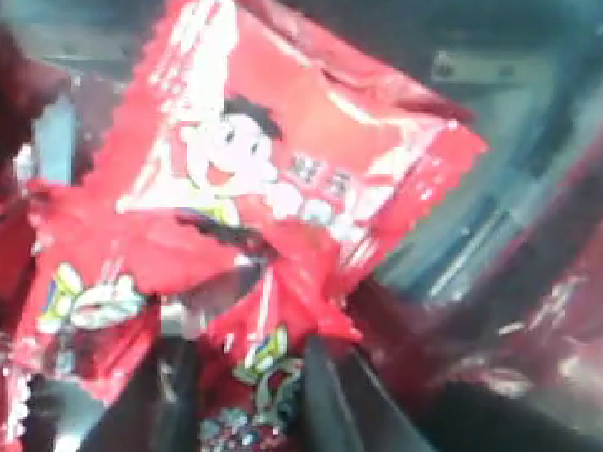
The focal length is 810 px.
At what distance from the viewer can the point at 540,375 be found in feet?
0.366

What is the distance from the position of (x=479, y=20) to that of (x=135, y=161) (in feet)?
0.155

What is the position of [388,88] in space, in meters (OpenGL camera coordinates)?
(0.010, 0.016, -0.092)

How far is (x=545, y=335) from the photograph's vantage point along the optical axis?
0.112 m

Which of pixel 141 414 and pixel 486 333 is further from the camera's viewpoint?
pixel 486 333

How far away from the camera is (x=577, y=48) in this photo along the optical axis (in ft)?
0.347

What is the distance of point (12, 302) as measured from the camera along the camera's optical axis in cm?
11.9

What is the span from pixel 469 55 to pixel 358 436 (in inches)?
2.08

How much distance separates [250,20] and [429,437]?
2.57 inches

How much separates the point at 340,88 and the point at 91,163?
4.3 centimetres

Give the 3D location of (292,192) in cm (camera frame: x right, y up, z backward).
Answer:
(-0.1, 0.4, -9.7)

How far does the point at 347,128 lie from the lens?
0.306 ft

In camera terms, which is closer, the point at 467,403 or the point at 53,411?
the point at 467,403

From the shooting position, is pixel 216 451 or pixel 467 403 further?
pixel 467 403

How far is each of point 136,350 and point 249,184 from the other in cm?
2.9

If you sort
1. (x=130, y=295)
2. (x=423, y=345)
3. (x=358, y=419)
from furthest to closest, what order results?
(x=423, y=345) > (x=130, y=295) > (x=358, y=419)

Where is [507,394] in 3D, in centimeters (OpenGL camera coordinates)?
(2.8, -2.3, -11.4)

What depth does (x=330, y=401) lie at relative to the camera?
0.090 metres

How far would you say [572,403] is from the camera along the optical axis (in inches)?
4.23

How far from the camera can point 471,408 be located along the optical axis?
4.61 inches

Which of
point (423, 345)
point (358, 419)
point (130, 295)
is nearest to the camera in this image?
point (358, 419)

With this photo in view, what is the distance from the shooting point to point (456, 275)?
4.90 inches
